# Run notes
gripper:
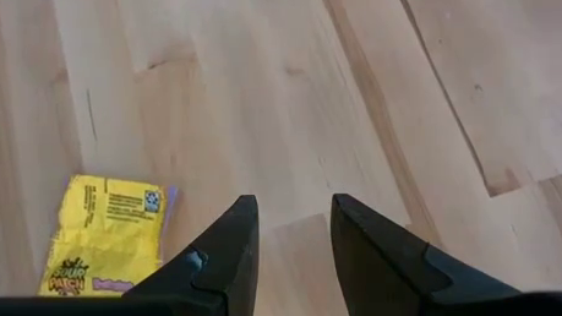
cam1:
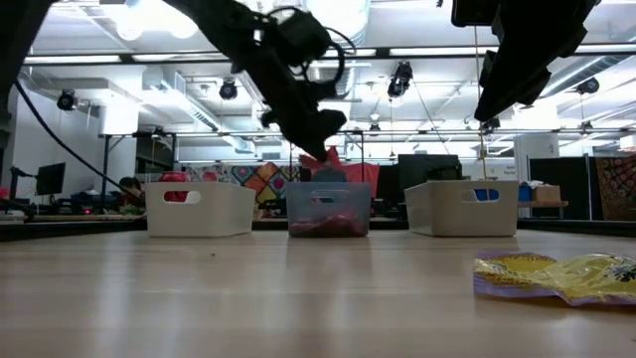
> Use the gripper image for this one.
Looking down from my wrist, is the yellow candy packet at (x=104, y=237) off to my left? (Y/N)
Y
